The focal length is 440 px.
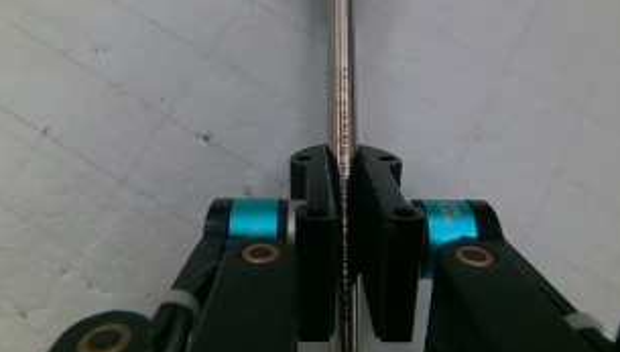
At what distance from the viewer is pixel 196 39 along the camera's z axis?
0.381ft

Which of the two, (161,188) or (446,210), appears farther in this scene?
(161,188)

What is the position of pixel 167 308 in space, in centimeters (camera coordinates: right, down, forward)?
(-2.1, 1.9, 6.5)

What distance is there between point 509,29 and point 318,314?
97 millimetres

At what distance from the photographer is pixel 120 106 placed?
11.2 cm

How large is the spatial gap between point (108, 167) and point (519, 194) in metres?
0.106

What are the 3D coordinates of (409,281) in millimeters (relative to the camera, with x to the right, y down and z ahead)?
(17, 18, 77)

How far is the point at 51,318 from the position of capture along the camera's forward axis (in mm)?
102

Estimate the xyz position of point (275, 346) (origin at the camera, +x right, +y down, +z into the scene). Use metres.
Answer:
(-0.004, 0.020, 0.053)

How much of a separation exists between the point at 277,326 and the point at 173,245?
2.32 inches

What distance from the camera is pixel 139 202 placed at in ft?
0.354

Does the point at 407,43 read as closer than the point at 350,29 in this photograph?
No

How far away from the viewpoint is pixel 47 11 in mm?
114

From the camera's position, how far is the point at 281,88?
0.116m

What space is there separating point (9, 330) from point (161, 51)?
76 millimetres

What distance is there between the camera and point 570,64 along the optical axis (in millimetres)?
125

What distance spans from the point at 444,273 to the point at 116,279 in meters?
0.076

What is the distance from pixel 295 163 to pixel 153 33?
0.194 ft

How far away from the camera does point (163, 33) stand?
0.380 ft

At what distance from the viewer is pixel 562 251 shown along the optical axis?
0.115 meters

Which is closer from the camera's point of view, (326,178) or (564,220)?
(326,178)
